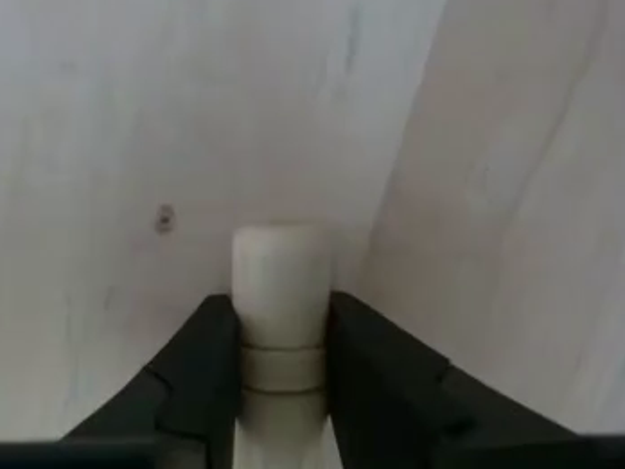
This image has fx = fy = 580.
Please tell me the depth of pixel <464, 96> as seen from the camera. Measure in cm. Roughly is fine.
11 centimetres

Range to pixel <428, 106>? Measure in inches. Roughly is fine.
4 inches

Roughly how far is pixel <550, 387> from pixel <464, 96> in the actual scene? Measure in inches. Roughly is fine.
2 inches

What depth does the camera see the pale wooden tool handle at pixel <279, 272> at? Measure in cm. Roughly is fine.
10 centimetres

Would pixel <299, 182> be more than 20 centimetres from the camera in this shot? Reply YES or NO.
NO

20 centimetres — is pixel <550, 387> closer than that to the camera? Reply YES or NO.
YES

